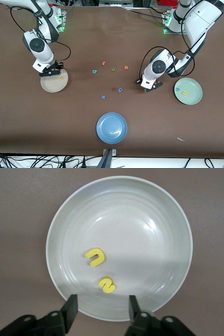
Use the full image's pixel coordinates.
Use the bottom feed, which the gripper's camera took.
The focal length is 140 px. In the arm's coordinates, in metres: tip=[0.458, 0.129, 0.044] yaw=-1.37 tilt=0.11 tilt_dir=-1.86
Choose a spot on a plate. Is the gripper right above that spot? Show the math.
Plate: pixel (56, 231)
Where the gripper would land: (102, 287)
Gap right in the image ≈ -0.058 m
Gap up in the image ≈ 0.084 m
Image right, in the arm's axes = (cos(yaw), sin(yaw)) = (cos(-1.37), sin(-1.37)) = (0.199, -0.980)
Image up, in the arm's axes = (-sin(yaw), cos(yaw)) = (0.980, 0.199)
Move = gap right × image right + gap up × image up = -0.058 × (0.199, -0.980) + 0.084 × (0.980, 0.199) = (0.071, 0.074) m
Target = tip + move = (0.458, 0.129) + (0.071, 0.074) = (0.529, 0.203) m
Length of the move = √(0.071² + 0.074²) = 0.103 m
Lined up (within 0.02 m)? 0.103 ≥ 0.02, so no
